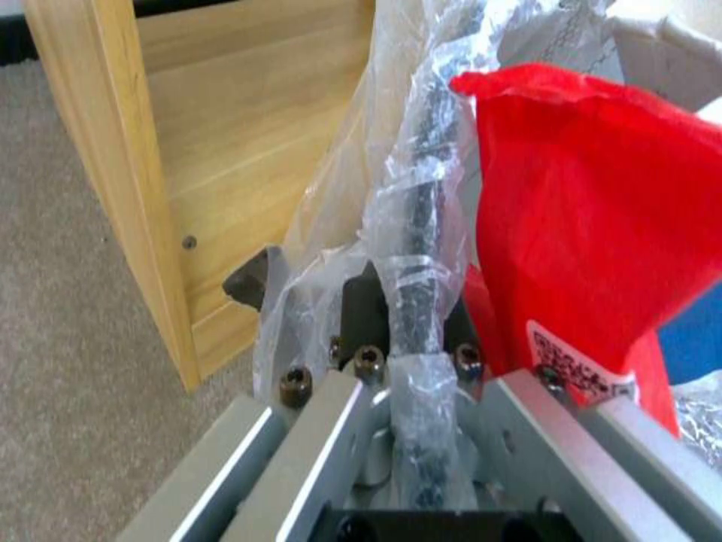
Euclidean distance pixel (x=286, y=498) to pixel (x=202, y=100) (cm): 49.5
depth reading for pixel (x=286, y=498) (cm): 6.4
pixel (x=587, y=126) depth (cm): 8.1
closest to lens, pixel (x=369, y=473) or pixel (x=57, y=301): pixel (x=369, y=473)
